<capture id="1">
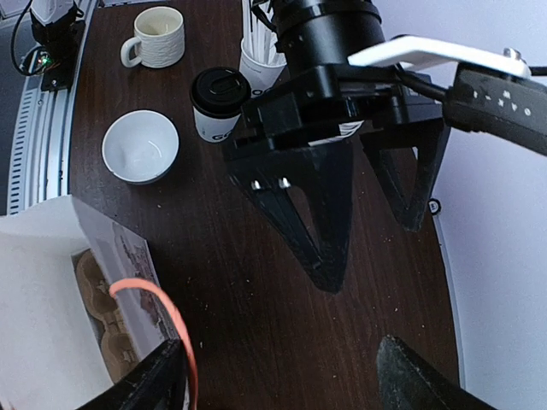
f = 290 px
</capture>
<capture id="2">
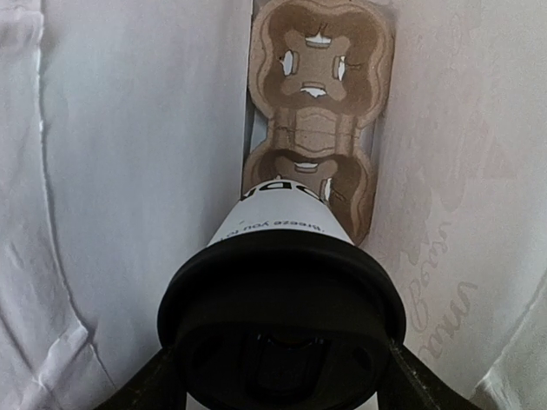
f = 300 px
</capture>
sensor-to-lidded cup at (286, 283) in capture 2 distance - 8.1 centimeters
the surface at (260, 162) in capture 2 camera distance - 23.0 centimeters
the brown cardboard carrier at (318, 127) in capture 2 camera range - 22.1 centimeters
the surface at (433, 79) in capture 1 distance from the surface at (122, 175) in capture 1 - 65.1 centimeters
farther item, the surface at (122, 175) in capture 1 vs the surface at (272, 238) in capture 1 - The surface at (272, 238) in capture 1
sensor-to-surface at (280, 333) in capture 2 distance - 7.0 centimeters
